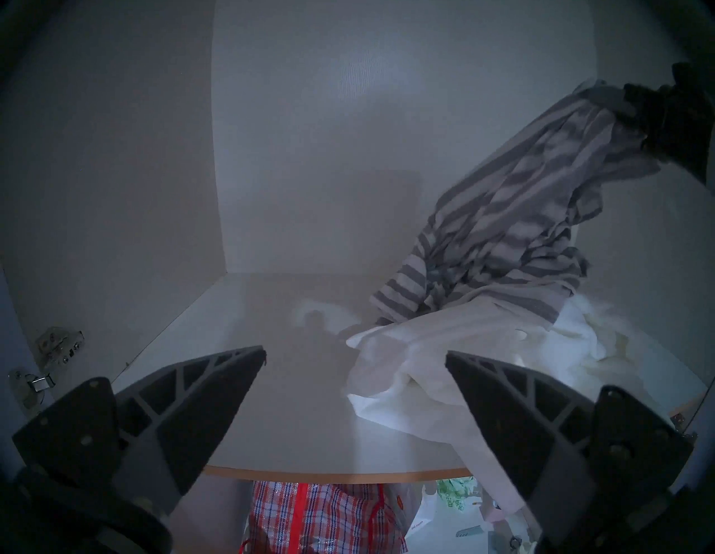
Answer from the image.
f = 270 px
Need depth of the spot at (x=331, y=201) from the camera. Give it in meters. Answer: About 0.624 m from the camera.
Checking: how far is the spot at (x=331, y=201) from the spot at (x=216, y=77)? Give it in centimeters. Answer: They're about 36.6 cm apart.
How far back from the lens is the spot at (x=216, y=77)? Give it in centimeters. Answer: 50.8 cm.
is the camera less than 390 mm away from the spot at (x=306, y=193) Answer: no
